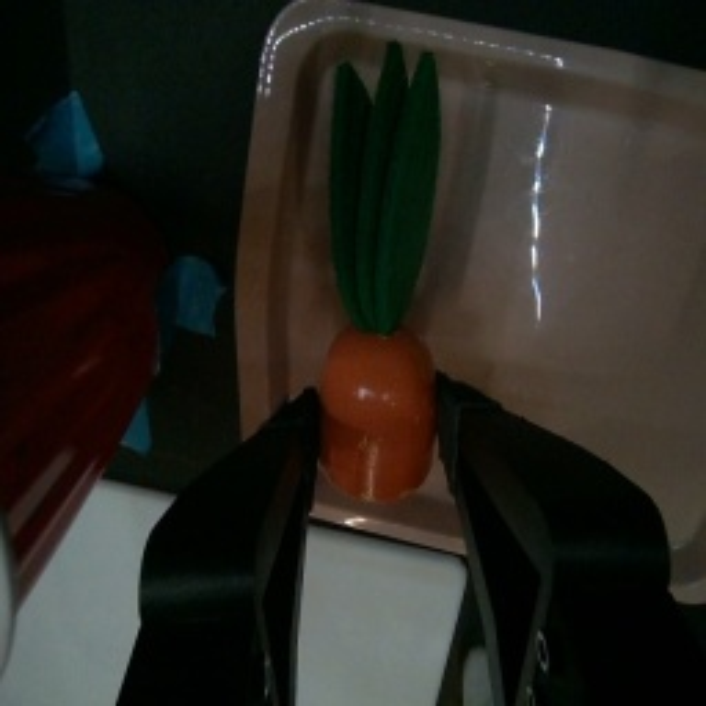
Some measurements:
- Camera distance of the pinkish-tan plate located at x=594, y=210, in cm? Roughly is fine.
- 15 cm.
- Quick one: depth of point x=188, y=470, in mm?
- 209 mm.
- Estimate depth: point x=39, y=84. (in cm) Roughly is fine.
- 16 cm.
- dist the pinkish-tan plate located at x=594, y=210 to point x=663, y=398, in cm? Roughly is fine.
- 7 cm.
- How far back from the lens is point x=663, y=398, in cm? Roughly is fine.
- 17 cm.
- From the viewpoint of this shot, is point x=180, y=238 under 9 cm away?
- No.
